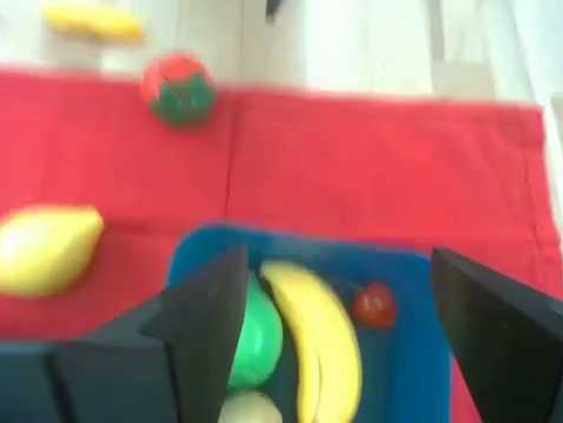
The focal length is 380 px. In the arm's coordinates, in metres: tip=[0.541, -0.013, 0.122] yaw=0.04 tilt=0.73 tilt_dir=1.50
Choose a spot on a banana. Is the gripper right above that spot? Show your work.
Banana: at (313, 335)
Spot straight below the gripper: (304, 308)
Gap right in the image ≈ 0.004 m
Gap up in the image ≈ -0.013 m
Image right, in the arm's axes = (cos(yaw), sin(yaw)) = (cos(0.04), sin(0.04)) = (0.999, 0.040)
Image up, in the arm's axes = (-sin(yaw), cos(yaw)) = (-0.040, 0.999)
Move = gap right × image right + gap up × image up = 0.004 × (0.999, 0.040) + (-0.013) × (-0.040, 0.999) = (0.005, -0.013) m
Goal = tip + move = (0.541, -0.013) + (0.005, -0.013) = (0.546, -0.026) m
Distance to move = √(0.005² + (-0.013)²) = 0.014 m
Lined up (within 0.02 m)? 0.014 < 0.02, so yes
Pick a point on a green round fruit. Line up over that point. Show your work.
Green round fruit: at (257, 338)
Spot straight below the gripper: (304, 308)
Gap right in the image ≈ -0.024 m
Gap up in the image ≈ -0.015 m
Image right, in the arm's axes = (cos(yaw), sin(yaw)) = (cos(0.04), sin(0.04)) = (0.999, 0.040)
Image up, in the arm's axes = (-sin(yaw), cos(yaw)) = (-0.040, 0.999)
Move = gap right × image right + gap up × image up = -0.024 × (0.999, 0.040) + (-0.015) × (-0.040, 0.999) = (-0.023, -0.016) m
Goal = tip + move = (0.541, -0.013) + (-0.023, -0.016) = (0.518, -0.029) m
Distance to move = √((-0.023)² + (-0.016)²) = 0.028 m
Already lined up (within 0.02 m)? 0.028 ≥ 0.02, so no
